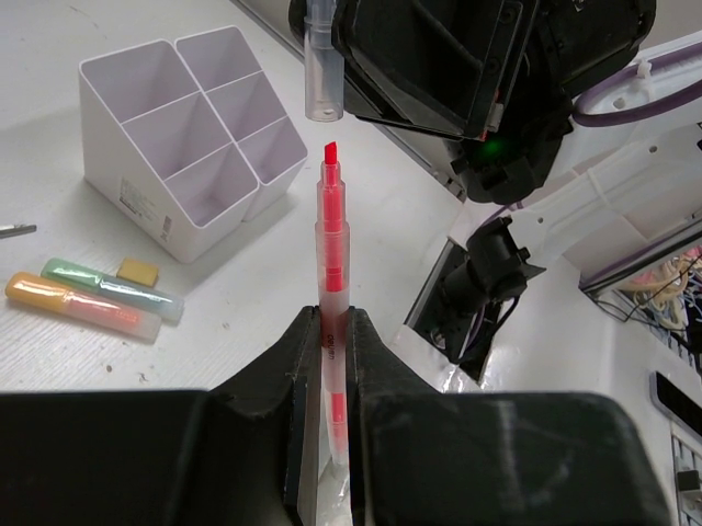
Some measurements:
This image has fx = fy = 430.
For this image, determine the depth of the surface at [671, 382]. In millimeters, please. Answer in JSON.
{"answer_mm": 771}
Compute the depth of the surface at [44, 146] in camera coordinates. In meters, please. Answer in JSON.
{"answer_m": 0.428}
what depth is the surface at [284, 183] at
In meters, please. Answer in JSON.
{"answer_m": 0.514}
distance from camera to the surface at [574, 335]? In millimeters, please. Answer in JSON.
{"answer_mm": 712}
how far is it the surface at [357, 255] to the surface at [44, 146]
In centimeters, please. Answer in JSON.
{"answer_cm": 36.1}
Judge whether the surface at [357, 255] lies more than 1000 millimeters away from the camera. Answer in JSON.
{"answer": false}
